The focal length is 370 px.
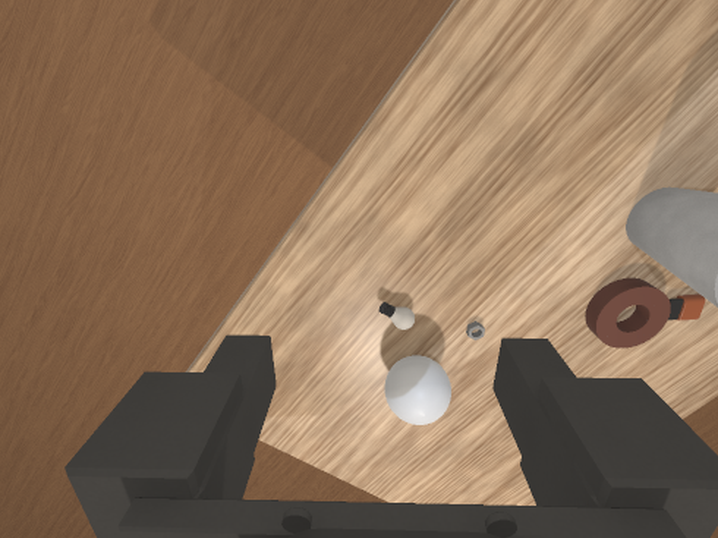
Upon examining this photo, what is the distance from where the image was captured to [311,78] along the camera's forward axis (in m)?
0.910

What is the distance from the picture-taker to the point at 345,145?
97.8 cm

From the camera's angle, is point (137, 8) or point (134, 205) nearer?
point (137, 8)

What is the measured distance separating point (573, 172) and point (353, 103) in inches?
28.70

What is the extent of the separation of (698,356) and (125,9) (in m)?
1.219

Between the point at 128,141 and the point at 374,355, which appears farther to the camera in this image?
the point at 128,141

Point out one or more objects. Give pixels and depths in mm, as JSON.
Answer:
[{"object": "bulb", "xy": [399, 315], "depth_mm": 355}, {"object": "nut", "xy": [474, 327], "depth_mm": 374}, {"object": "cup", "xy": [690, 239], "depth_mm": 266}, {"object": "ball", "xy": [418, 390], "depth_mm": 343}, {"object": "plug", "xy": [686, 307], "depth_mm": 365}]

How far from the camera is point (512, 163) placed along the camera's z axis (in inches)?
12.37

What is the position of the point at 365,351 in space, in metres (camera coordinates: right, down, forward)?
(0.007, 0.088, 0.394)

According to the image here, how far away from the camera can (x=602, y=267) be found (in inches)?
14.09

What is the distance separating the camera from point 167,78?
0.904 metres

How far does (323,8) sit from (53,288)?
111.6cm

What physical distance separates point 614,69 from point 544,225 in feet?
0.423

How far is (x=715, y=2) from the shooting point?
26.8cm

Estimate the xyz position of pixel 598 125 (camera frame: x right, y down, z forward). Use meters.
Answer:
(0.197, -0.118, 0.303)

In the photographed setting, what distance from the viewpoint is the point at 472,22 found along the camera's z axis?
0.889 ft

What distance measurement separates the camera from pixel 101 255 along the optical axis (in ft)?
3.596

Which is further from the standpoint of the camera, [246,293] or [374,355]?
[374,355]
